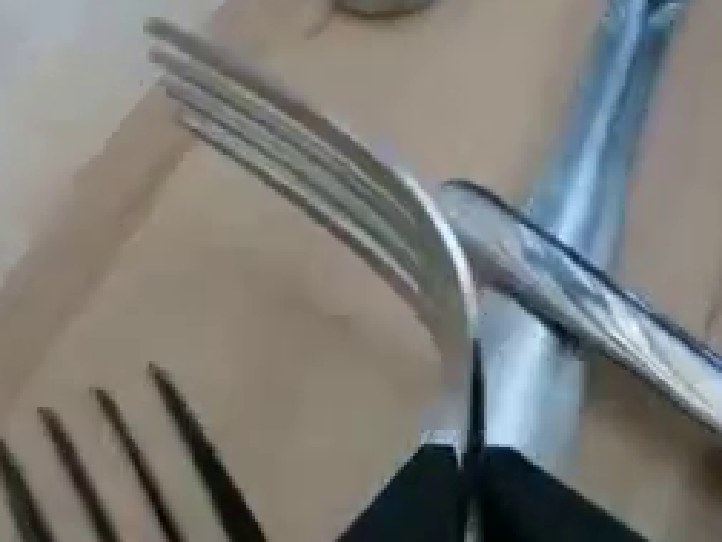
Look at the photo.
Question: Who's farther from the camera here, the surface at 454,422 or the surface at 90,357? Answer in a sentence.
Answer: As for the surface at 454,422 and the surface at 90,357, the farther away is the surface at 90,357.

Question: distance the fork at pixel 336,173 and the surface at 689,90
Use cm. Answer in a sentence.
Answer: As the crow flies, the fork at pixel 336,173 to the surface at 689,90 is 6.0 centimetres.

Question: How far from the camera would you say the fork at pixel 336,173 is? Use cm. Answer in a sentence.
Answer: The camera sees the fork at pixel 336,173 at a depth of 14.6 centimetres.

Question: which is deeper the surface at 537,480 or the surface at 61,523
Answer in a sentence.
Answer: In terms of distance to the camera, between the surface at 537,480 and the surface at 61,523 the larger belongs to the surface at 61,523.

